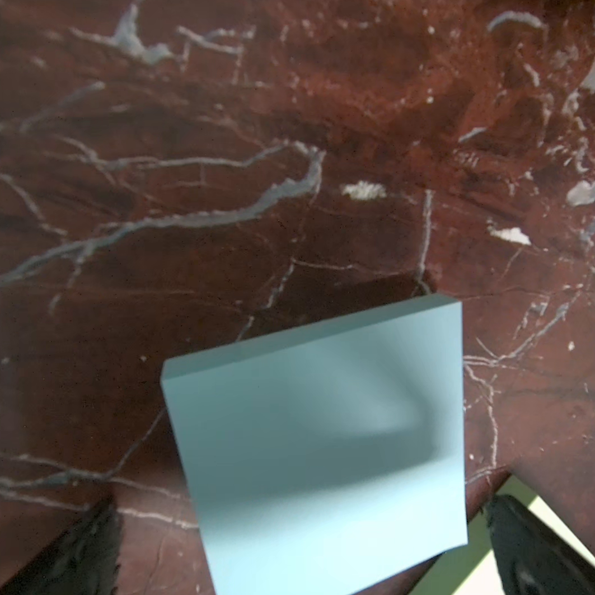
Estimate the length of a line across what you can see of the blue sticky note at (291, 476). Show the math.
Real size ≈ 7.3 cm
Opposite edges: (193, 501), (462, 434)
Size in the image = √((462 - 193)² + (501 - 434)²) = 277 px
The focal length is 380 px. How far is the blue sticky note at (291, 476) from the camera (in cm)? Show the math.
Distance from the camera = focal length × real size / size in the image = 380 × 7.3 / 277 = 10.0 cm
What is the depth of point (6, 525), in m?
0.090
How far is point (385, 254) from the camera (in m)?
0.102
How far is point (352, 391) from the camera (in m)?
0.092
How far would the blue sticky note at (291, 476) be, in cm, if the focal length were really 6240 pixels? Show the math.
Distance from the camera = focal length × real size / size in the image = 6240 × 7.3 / 277 = 164.4 cm
